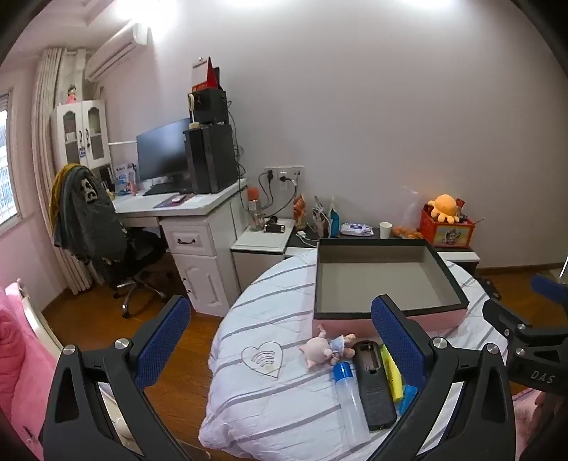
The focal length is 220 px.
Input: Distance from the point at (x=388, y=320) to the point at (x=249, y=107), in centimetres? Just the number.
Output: 140.0
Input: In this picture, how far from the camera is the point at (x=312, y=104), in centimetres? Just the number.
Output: 111.0
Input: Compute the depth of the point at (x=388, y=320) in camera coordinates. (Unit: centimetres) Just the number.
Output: 8.8
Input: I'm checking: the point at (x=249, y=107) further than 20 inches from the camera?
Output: yes
